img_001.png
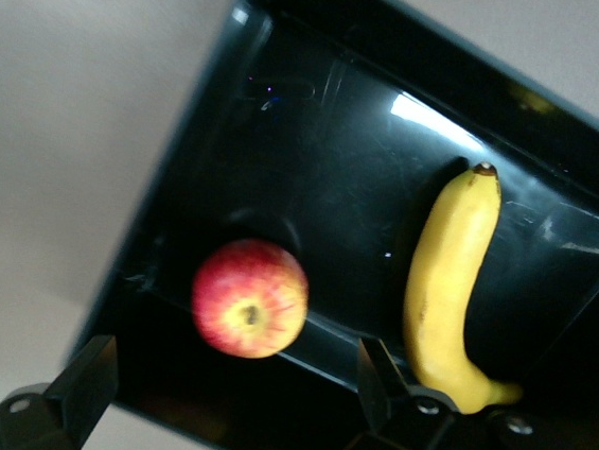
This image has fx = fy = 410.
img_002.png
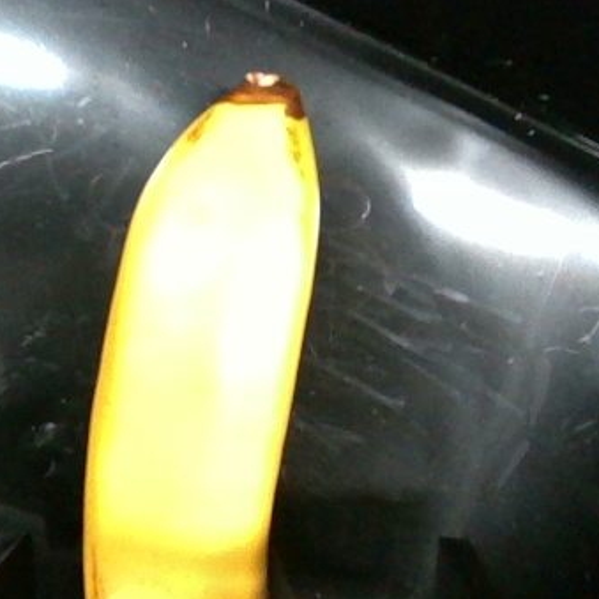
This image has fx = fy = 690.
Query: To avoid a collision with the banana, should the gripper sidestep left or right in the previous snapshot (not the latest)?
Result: left
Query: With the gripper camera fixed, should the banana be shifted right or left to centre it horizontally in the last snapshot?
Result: right
